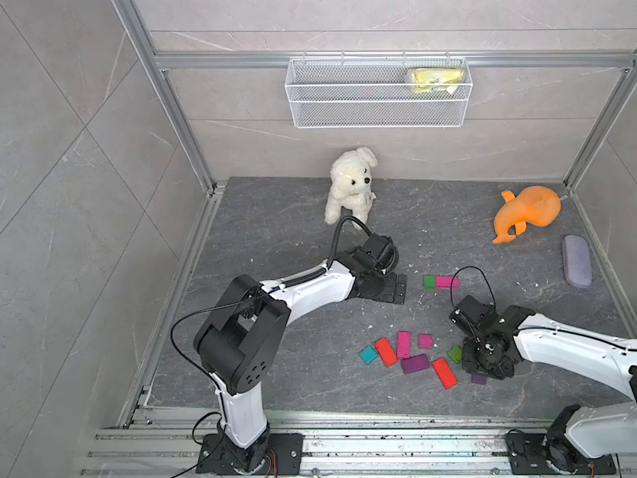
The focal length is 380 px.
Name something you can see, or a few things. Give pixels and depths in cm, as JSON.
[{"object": "red block", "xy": [389, 356], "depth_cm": 87.4}, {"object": "orange toy watering can", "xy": [537, 206], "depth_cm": 107.4}, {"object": "purple block flat", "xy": [419, 361], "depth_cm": 86.7}, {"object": "upright magenta block", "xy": [403, 338], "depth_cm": 90.2}, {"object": "aluminium mounting rail", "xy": [349, 462], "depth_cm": 74.3}, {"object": "yellow packet in basket", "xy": [448, 80], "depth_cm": 86.5}]
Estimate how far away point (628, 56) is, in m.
0.937
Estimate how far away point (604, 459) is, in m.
0.742
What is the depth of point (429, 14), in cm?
86.5
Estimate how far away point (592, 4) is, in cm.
86.1
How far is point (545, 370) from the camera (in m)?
0.862
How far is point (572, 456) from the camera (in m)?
0.653
